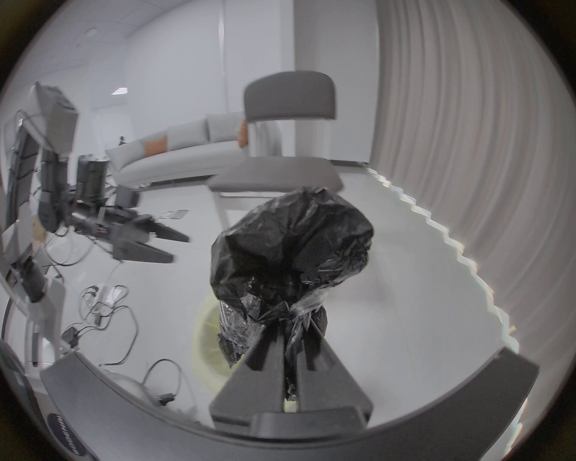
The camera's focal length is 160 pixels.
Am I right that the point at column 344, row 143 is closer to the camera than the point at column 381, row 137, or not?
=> no
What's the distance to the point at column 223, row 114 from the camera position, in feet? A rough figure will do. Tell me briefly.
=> I'd say 5 ft.
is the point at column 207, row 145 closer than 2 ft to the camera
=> no
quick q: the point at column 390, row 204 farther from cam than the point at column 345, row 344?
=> yes
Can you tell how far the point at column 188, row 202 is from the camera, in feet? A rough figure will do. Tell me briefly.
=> It's roughly 4 ft from the lens.
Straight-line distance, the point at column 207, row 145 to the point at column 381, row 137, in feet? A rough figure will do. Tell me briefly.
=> About 7 ft apart.
